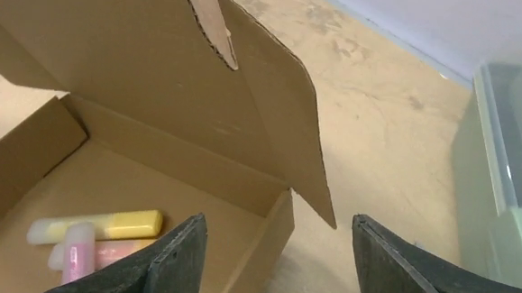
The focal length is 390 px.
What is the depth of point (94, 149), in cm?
41.5
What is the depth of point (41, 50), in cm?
29.5
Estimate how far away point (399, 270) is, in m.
0.089
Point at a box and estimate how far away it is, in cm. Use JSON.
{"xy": [82, 4], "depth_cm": 20.3}
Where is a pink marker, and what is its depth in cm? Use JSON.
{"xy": [79, 233], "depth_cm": 32.3}
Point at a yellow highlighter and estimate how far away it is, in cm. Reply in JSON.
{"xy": [138, 224], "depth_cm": 33.7}
